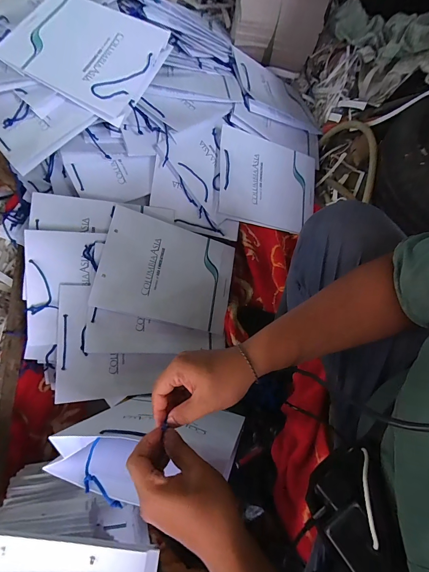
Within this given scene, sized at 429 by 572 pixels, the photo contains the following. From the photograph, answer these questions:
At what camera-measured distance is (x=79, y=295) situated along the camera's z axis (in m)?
0.70

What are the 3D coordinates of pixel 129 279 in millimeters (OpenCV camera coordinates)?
(-204, -15, 726)

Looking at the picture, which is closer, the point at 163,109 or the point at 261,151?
the point at 163,109

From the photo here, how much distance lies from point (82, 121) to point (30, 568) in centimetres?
85.0

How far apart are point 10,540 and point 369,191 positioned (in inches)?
43.01

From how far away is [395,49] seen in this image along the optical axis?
900 millimetres

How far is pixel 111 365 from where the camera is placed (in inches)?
27.38

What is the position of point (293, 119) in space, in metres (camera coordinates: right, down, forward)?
(0.254, -0.528, 0.968)

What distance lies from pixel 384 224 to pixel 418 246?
122mm

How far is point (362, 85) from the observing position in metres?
1.00

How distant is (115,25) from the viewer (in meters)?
0.77

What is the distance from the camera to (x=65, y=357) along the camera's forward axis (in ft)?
2.19

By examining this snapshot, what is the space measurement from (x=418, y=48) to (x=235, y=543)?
4.003 feet

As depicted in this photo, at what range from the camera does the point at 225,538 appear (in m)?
0.27

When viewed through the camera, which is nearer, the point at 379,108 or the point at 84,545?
the point at 84,545

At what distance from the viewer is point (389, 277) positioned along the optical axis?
13.96 inches

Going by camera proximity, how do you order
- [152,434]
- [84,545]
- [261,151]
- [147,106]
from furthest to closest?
[261,151]
[147,106]
[84,545]
[152,434]

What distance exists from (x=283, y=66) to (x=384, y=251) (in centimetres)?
107.5

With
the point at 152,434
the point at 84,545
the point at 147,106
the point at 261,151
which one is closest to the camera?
the point at 152,434

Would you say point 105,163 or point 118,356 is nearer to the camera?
point 118,356

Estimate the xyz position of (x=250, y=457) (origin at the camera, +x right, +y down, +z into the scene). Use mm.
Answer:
(80, 383, 642)

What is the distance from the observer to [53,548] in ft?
1.30

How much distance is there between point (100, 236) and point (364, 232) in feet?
1.94
